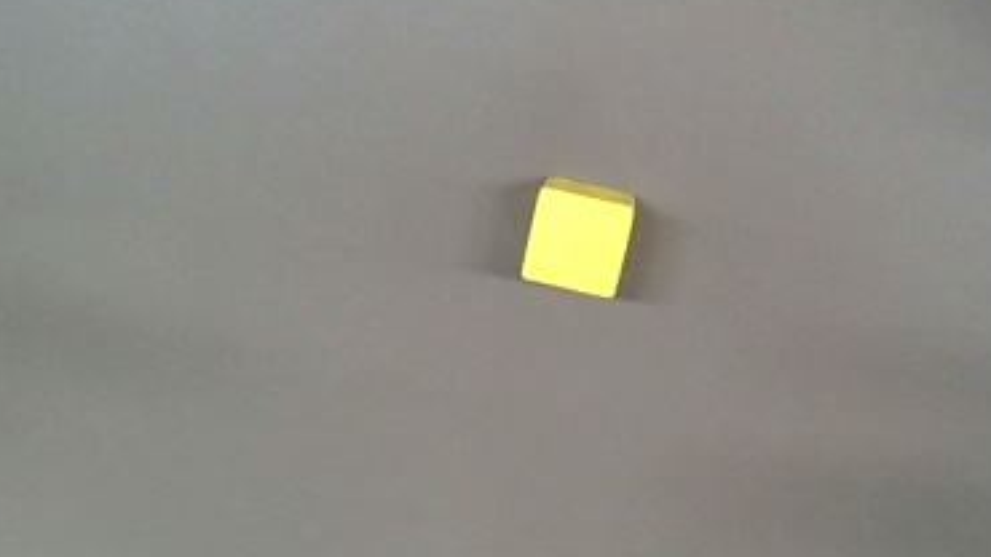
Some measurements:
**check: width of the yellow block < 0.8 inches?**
No.

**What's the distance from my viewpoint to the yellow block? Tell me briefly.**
The yellow block has a depth from the camera of 20.7 inches.

